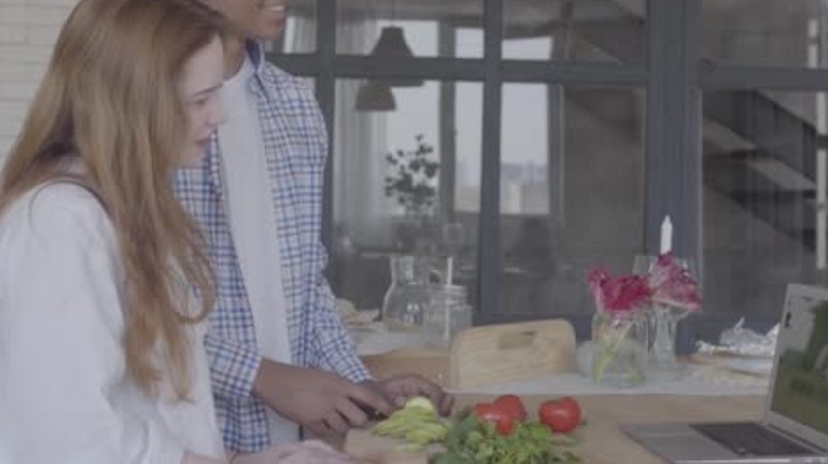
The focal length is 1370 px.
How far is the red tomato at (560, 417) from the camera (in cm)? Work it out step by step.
Edges: (537, 414), (582, 414)
Real size ≈ 6.8 cm
Apparent size = 582 − 537 = 45 px
Distance = focal length × real size / apparent size = 1370 × 6.8 / 45 = 207.0 cm
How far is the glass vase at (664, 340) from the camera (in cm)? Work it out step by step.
Edges: (668, 305), (661, 376)
Real size ≈ 14.2 cm
Apparent size = √((668 − 661)² + (376 − 305)²) = 71 px
Distance = focal length × real size / apparent size = 1370 × 14.2 / 71 = 274.0 cm
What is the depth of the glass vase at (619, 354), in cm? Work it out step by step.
Edges: (618, 313), (618, 386)
Real size ≈ 14.1 cm
Apparent size = 386 − 313 = 73 px
Distance = focal length × real size / apparent size = 1370 × 14.1 / 73 = 264.6 cm
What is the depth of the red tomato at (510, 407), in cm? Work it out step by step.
Edges: (496, 397), (526, 418)
Real size ≈ 5.4 cm
Apparent size = √((526 − 496)² + (418 − 397)²) = 37 px
Distance = focal length × real size / apparent size = 1370 × 5.4 / 37 = 199.9 cm
